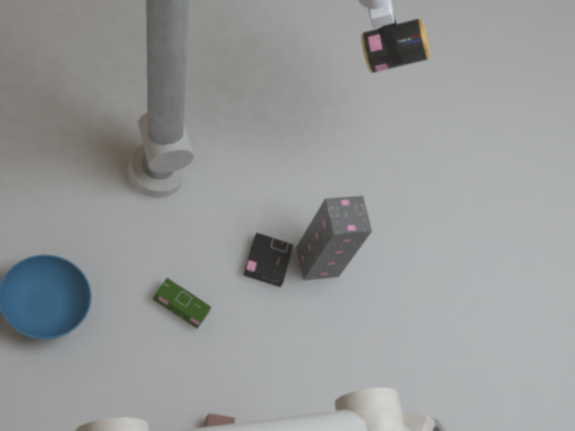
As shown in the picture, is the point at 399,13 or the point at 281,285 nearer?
the point at 281,285

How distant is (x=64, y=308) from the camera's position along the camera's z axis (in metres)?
1.902

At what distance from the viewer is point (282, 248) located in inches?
80.28

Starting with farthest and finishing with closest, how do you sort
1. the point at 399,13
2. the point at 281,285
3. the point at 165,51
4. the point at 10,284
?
the point at 399,13 > the point at 281,285 > the point at 10,284 > the point at 165,51

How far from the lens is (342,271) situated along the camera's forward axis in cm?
204.7

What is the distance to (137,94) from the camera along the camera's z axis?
2145 mm

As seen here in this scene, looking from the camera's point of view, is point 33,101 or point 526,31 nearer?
point 33,101

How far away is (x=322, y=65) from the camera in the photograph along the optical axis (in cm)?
229.2

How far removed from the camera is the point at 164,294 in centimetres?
193.4

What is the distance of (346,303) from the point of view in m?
2.050

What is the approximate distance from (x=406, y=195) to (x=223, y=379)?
0.566 meters

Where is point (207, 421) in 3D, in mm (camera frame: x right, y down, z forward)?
(-138, 357, 1844)

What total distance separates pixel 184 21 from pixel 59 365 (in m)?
0.660

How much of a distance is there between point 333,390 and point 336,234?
30.2 cm

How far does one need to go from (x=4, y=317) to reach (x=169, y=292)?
0.967 ft

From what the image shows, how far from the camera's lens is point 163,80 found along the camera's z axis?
5.636 ft

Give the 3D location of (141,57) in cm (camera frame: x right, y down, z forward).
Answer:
(-30.0, -32.6, 218.8)
